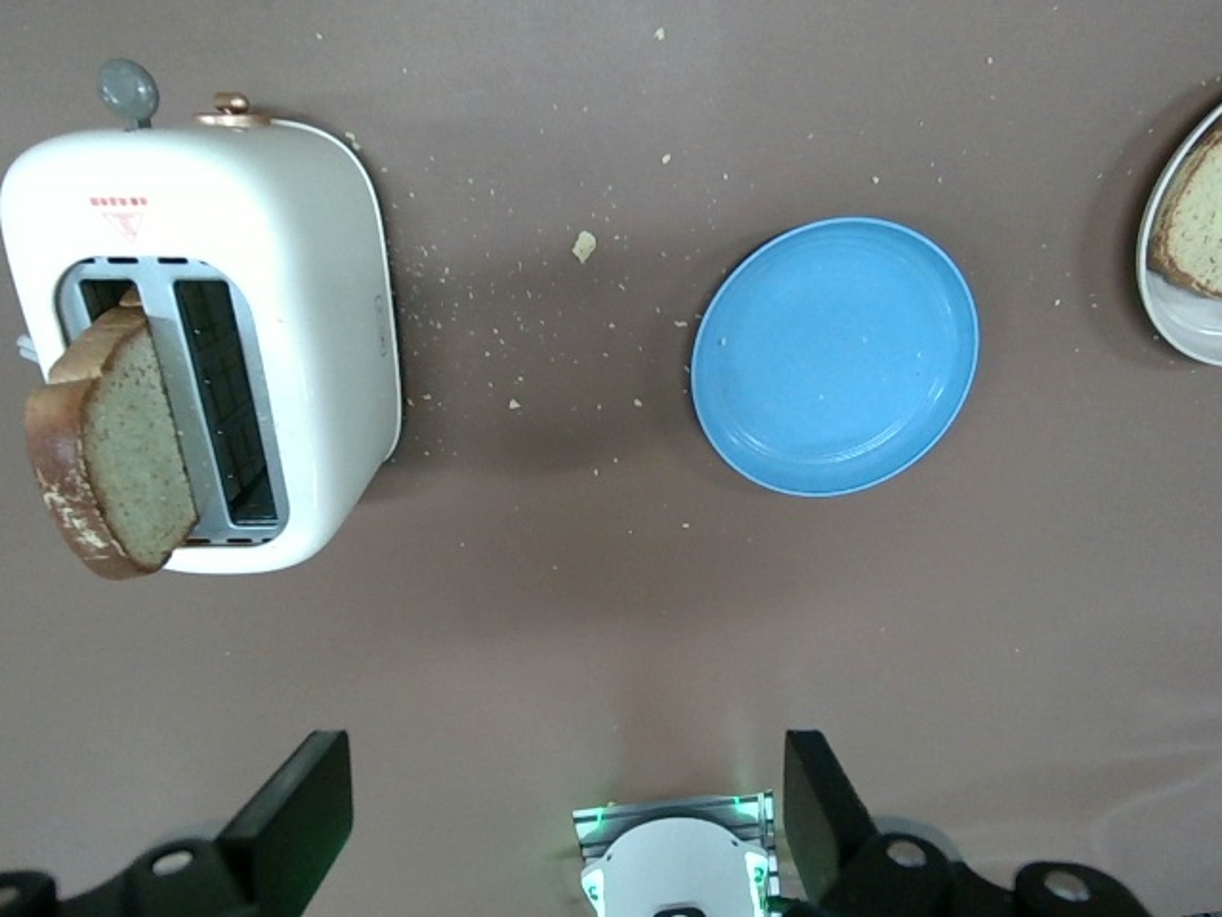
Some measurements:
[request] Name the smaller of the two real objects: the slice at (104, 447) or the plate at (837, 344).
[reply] The slice
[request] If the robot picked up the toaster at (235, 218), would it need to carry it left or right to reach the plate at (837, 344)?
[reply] Right
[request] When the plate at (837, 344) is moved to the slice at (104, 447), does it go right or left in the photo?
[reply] Left
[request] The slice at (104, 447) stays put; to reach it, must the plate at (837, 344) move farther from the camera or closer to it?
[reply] Closer
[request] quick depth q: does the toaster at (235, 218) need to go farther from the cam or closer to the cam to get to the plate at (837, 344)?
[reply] Farther
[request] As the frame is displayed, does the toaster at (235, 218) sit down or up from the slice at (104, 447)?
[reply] Up
